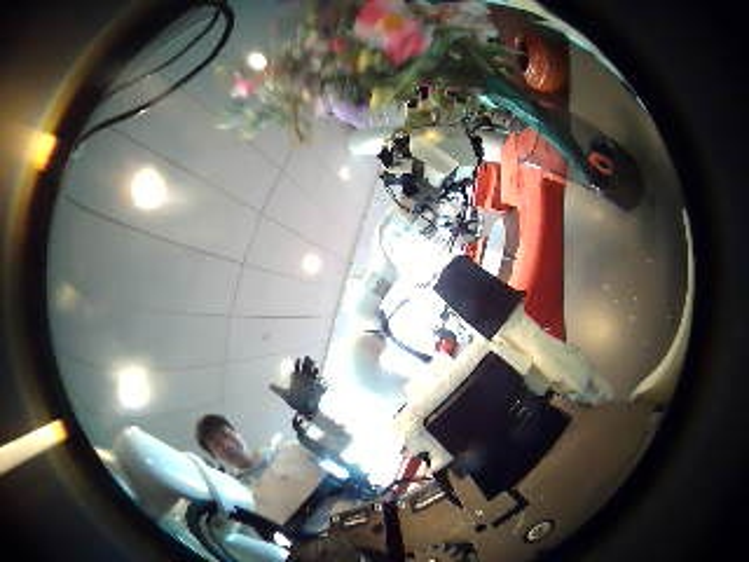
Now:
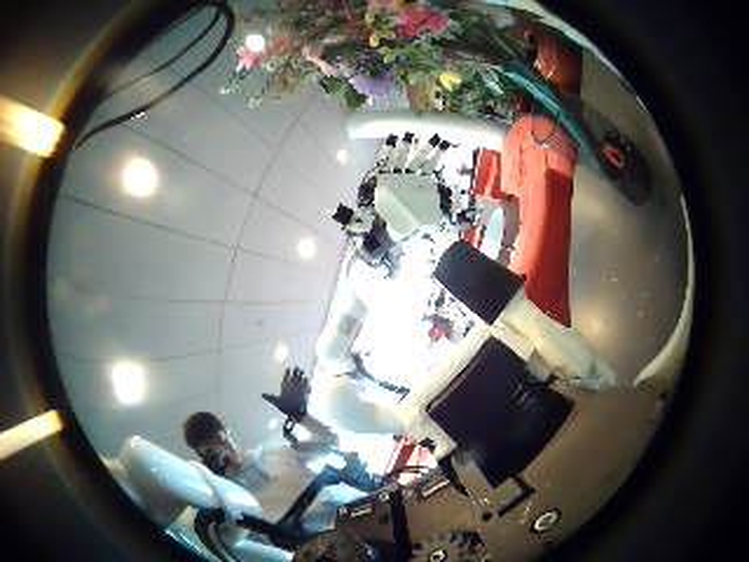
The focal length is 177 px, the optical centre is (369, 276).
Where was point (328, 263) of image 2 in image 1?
[332, 280]
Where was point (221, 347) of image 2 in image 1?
[226, 361]
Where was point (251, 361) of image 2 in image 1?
[256, 375]
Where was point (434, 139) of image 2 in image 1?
moved
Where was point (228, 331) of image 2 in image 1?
[233, 345]
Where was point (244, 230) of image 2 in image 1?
[251, 246]
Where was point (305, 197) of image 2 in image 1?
[309, 214]
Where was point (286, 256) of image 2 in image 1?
[291, 272]
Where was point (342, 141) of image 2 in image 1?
[345, 159]
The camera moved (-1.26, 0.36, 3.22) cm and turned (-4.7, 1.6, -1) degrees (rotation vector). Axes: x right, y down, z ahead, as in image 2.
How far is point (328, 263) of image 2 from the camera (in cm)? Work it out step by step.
Same point in image 1: (332, 280)
Lens distortion: small
Corrected for the turn = (332, 280) rotated by (4.7, -1.6, 1) degrees = (327, 265)
Parallax in y = 265 - 263 = 2 px, too small to triangulate
Estimated depth ≈ 337.6 cm
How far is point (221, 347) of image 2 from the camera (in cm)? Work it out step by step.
Same point in image 1: (226, 361)
Lens distortion: too large to triangulate
Estimated depth ≈ 153.1 cm
